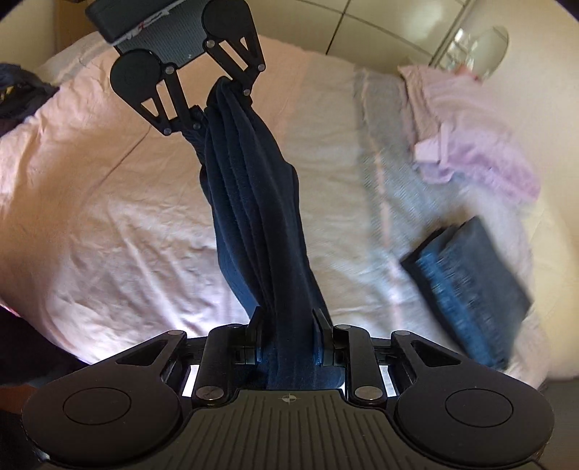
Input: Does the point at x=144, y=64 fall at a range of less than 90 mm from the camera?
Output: no
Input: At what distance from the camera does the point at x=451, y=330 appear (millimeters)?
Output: 440 mm
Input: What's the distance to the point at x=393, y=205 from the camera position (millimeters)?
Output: 585 mm
